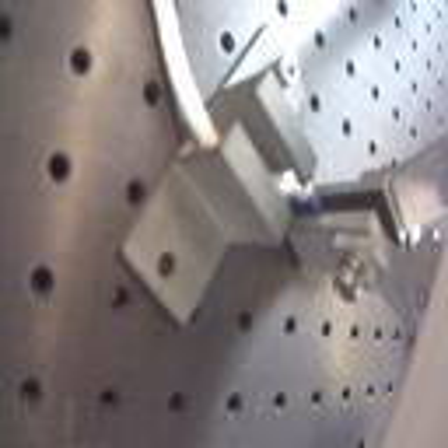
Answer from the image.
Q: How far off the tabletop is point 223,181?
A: ~0.021 m
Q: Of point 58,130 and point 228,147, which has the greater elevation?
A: point 228,147
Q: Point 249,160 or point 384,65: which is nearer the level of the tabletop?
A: point 384,65
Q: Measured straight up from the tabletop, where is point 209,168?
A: ~0.018 m
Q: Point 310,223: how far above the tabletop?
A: ~0.018 m
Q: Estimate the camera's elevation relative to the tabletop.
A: ~0.102 m
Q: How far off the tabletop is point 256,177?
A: ~0.027 m
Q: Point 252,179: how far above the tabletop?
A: ~0.027 m
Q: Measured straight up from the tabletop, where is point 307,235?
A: ~0.019 m
